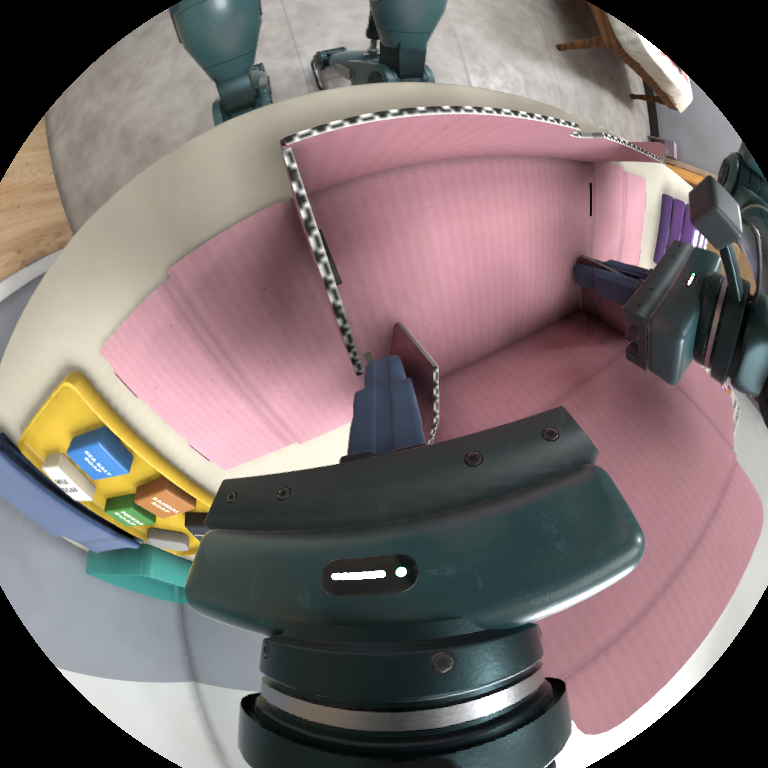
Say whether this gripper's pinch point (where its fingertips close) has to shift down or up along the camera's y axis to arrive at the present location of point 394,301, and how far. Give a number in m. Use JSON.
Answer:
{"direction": "up", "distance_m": 0.043}

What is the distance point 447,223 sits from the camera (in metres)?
0.130

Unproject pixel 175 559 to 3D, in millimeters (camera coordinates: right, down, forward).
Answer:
(-365, 307, 278)

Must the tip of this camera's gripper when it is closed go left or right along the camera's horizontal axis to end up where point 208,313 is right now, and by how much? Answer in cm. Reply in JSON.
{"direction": "left", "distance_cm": 9.7}

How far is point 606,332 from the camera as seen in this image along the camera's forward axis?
0.187 m

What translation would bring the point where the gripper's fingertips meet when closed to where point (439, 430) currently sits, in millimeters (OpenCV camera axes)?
(37, 39, 23)

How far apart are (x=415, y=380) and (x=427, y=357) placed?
19mm

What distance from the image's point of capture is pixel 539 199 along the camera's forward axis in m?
0.131

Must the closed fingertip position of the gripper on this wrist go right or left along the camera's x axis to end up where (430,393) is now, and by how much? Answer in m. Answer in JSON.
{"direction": "right", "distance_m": 0.022}

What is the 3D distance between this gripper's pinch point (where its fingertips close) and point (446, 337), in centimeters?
6.1

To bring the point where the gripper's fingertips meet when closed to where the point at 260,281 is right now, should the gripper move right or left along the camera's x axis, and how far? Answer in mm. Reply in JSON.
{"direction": "left", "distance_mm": 65}

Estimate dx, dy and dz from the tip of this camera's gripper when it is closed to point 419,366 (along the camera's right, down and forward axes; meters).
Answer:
(0.017, -0.002, -0.017)

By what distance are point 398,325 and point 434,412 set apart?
58 millimetres

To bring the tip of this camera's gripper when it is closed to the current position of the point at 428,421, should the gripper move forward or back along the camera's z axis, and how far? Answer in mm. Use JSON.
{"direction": "back", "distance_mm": 19}

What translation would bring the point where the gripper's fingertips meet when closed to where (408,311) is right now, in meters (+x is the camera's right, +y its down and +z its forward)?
(0.014, -0.039, 0.008)

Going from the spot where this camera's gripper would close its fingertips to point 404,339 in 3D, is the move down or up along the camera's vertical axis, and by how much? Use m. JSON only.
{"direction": "up", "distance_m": 0.019}

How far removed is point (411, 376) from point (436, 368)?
26 mm

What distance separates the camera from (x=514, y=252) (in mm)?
155

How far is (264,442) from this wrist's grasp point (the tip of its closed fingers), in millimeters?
116

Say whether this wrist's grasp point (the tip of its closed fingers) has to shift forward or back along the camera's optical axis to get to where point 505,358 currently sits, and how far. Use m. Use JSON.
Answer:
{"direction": "forward", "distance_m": 0.051}
